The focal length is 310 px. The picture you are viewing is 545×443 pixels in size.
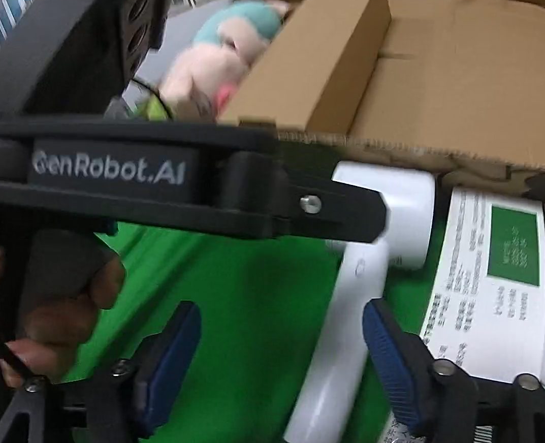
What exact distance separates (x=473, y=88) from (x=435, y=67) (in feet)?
0.15

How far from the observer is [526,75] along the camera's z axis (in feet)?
0.67

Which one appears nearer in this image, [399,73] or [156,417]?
[156,417]

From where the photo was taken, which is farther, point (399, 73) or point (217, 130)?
point (399, 73)

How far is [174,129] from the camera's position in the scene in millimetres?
63

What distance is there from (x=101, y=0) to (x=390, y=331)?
150 mm

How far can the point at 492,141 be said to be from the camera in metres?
0.20

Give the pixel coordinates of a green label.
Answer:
(515,247)

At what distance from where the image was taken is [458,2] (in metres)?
0.28

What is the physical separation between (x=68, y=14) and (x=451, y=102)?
11.02 inches

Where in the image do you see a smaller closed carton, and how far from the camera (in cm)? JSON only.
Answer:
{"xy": [321, 49], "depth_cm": 23.0}

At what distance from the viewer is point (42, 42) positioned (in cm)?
7.2

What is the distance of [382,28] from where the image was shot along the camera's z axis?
29.0 centimetres

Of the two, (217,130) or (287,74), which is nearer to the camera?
(217,130)

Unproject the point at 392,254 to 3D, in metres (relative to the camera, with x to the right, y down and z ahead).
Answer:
(0.061, 0.017, 0.151)

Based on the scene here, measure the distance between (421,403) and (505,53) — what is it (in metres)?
0.34

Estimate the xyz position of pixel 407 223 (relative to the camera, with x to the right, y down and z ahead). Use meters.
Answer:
(0.067, 0.001, 0.145)

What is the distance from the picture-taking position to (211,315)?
0.18 metres

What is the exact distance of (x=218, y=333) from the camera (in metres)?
0.17
